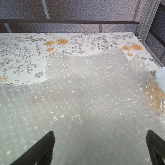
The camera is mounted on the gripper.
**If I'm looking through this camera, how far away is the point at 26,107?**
Approx. 18.3 cm.

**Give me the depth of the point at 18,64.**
Approx. 27.5 cm.

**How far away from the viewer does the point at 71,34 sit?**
Approx. 37.6 cm.

